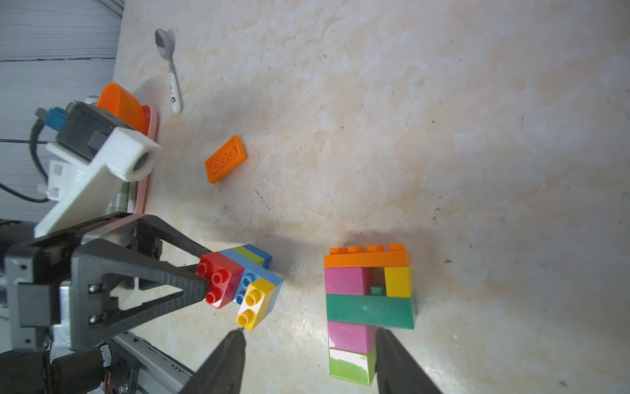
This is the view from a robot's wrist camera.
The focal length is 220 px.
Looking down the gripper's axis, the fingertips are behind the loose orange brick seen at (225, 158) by 21.8 centimetres.
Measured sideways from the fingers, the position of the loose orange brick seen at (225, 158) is 11.3 centimetres left.
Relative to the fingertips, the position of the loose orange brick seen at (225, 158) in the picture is higher.
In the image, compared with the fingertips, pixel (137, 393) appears lower.
